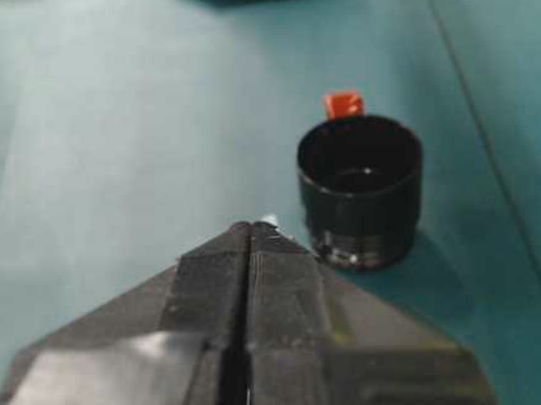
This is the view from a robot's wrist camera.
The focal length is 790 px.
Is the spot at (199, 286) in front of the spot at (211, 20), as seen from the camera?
yes
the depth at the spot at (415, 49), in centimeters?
64.6 cm
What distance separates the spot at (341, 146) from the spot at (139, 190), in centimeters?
14.8 cm
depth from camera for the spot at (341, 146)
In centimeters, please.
49.2 cm
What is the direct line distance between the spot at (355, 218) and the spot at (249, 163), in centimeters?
14.2 cm
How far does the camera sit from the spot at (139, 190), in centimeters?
54.6 cm
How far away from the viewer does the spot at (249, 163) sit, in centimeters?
55.6 cm
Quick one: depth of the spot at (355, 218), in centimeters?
43.2 cm
